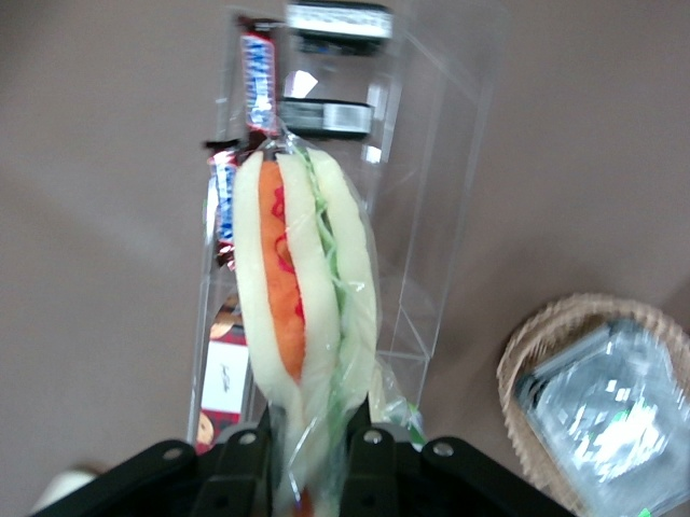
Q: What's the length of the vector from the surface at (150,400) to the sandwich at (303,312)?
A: 50.1 centimeters.
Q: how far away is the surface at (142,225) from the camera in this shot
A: 48.6 centimeters.
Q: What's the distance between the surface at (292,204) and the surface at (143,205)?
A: 40.6 centimeters.
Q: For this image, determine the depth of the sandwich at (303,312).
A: 13.1 centimeters.
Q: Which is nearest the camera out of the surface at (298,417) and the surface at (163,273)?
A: The surface at (298,417).
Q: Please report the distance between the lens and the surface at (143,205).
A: 48.0 centimeters.
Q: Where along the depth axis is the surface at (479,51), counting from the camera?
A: 45.4 centimeters.
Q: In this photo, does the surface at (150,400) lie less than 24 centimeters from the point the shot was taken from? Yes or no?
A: No.
